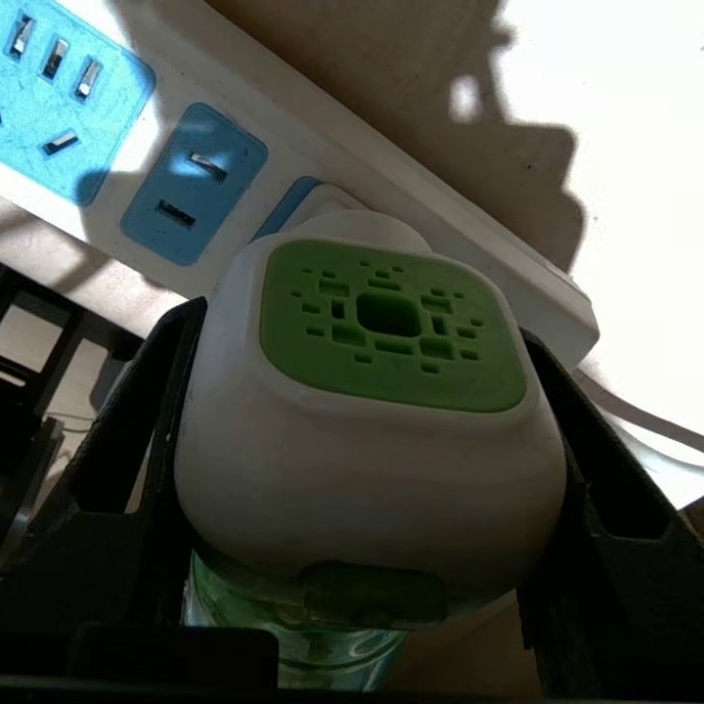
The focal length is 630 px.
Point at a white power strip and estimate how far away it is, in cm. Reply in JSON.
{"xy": [217, 69], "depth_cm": 11.8}
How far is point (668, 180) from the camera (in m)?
0.172
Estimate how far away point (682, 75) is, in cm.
15.5
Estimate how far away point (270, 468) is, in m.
0.072
